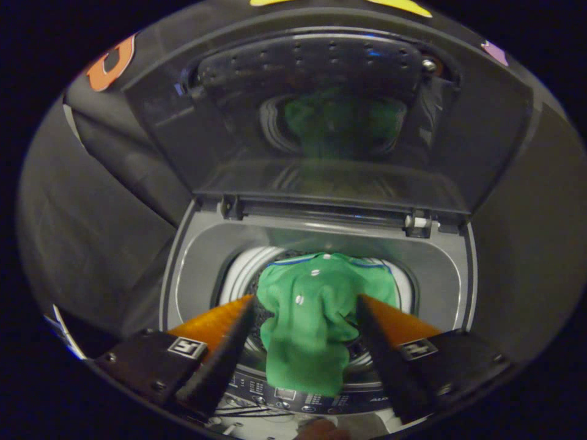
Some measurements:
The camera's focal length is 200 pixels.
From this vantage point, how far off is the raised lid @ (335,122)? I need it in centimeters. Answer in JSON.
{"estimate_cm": 14.8}
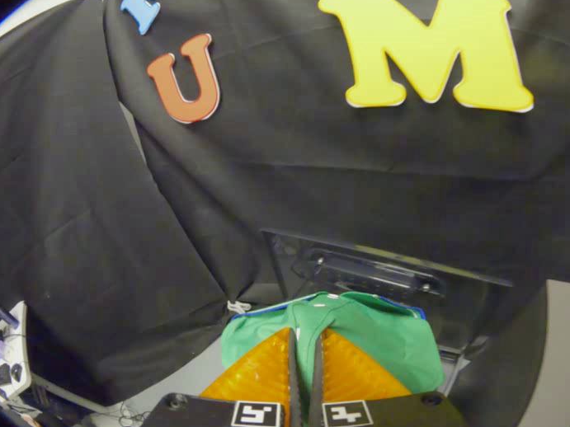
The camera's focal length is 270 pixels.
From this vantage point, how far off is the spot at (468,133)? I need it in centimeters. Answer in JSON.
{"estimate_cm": 43.5}
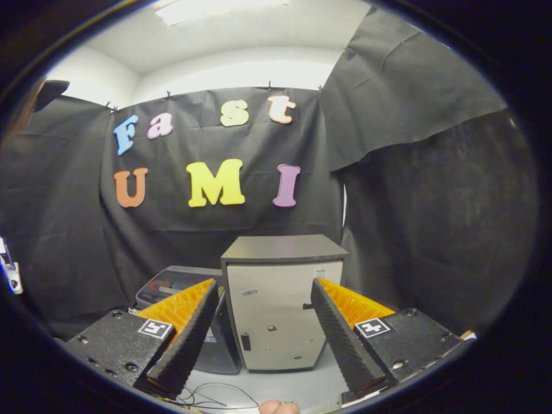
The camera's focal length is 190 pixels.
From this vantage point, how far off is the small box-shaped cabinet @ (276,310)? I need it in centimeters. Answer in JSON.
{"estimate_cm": 55.4}
